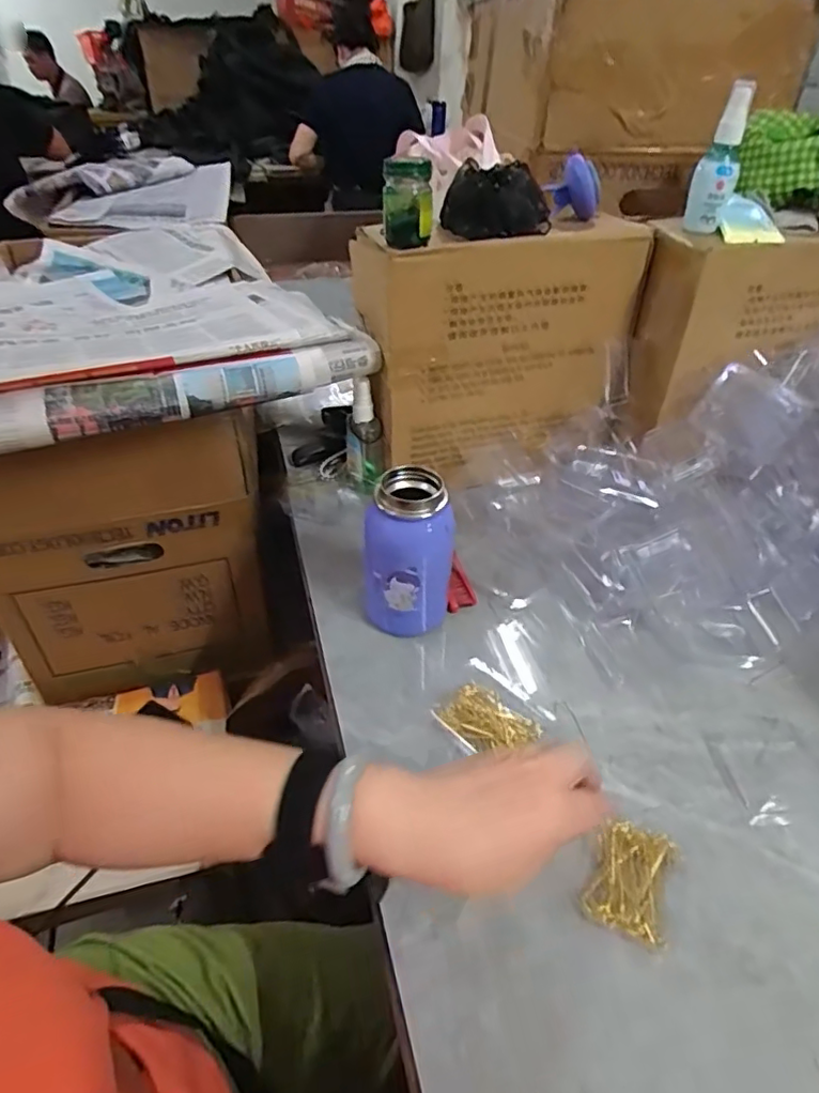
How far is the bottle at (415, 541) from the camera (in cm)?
52.2
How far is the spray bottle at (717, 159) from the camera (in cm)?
58.7
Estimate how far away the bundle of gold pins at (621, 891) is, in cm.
38.7
